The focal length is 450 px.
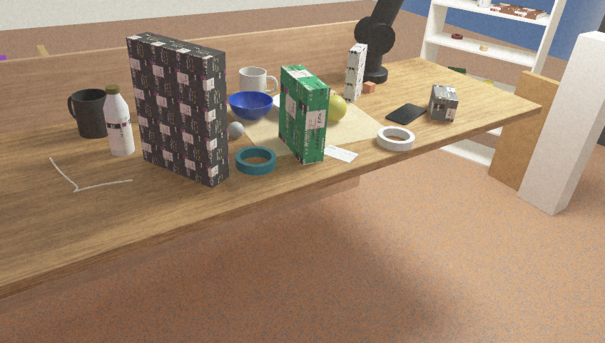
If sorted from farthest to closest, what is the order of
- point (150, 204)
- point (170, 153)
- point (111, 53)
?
point (111, 53) → point (170, 153) → point (150, 204)

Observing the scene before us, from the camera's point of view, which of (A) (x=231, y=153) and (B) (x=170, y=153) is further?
(A) (x=231, y=153)

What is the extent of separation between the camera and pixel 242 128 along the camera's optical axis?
1.182 metres

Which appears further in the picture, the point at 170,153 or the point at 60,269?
the point at 170,153

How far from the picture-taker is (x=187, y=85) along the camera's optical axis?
888 mm

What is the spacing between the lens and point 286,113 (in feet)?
3.724

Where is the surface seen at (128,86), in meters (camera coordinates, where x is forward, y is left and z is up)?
(1.518, 0.593, 0.288)

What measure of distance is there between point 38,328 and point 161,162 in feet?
3.358

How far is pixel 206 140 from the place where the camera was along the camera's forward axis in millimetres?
931

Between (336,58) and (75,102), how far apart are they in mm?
1185

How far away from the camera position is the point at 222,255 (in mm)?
1983

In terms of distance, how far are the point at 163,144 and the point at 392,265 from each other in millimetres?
1309

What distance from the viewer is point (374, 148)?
119.6cm

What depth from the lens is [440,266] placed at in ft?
6.600

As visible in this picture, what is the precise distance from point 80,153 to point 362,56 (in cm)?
84.9

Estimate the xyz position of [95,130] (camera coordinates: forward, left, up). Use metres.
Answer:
(1.134, 0.526, 0.104)

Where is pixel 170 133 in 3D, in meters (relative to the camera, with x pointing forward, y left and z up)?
(0.982, 0.291, 0.082)

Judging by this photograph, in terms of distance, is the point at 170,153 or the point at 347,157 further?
the point at 347,157

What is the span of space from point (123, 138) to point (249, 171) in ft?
1.024

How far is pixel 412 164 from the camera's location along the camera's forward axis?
9.069ft

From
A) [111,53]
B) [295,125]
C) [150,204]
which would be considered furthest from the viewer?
[111,53]

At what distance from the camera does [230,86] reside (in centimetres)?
174.5

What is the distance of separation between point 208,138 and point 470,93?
1047 millimetres
